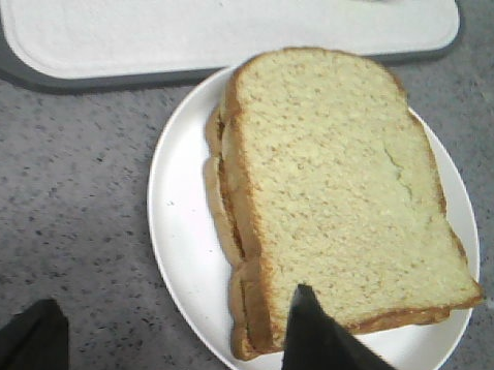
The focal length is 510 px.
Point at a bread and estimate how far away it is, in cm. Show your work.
Pixel: (326, 196)
Opposite edges: (302, 48), (359, 332)
Apparent span = sqrt((359 - 302)**2 + (332 - 48)**2) = 290 px
Physical span ~ 14.1 cm
Depth = focal length * physical span / apparent span = 510 * 14.1 / 290 = 24.8 cm
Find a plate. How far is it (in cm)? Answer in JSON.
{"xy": [194, 268], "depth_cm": 24.4}
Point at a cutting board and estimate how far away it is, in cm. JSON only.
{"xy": [50, 45], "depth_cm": 25.4}
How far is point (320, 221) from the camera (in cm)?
23.1
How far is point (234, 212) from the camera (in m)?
0.23
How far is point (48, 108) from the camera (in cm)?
25.0
